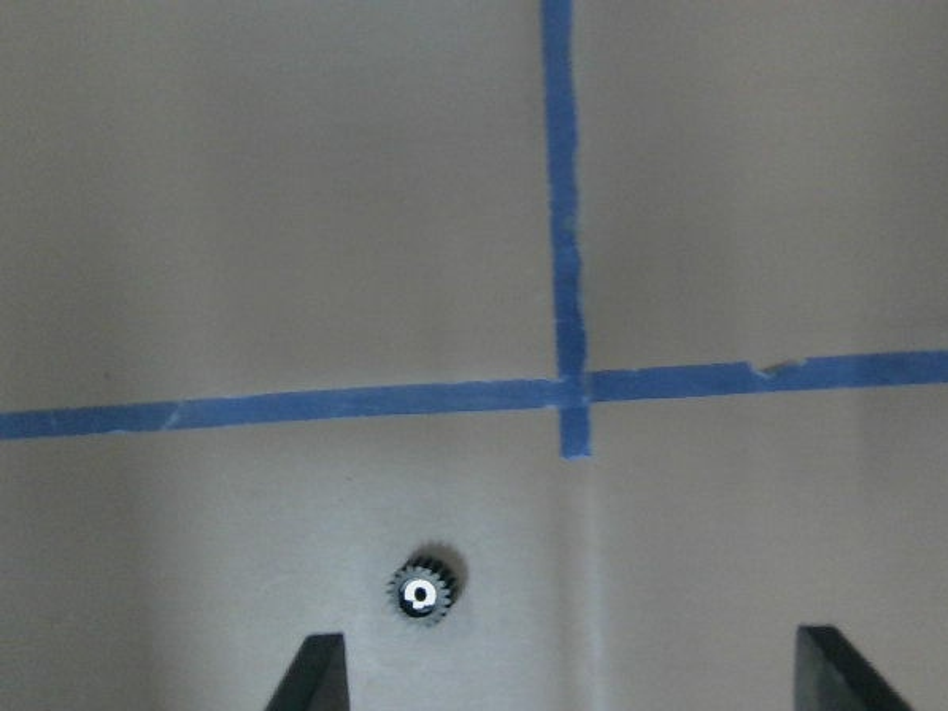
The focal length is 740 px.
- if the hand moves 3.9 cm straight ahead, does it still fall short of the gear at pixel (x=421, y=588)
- yes
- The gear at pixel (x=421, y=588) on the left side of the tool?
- yes
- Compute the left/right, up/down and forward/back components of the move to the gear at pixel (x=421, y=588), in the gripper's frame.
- left 4.2 cm, down 2.1 cm and forward 8.5 cm
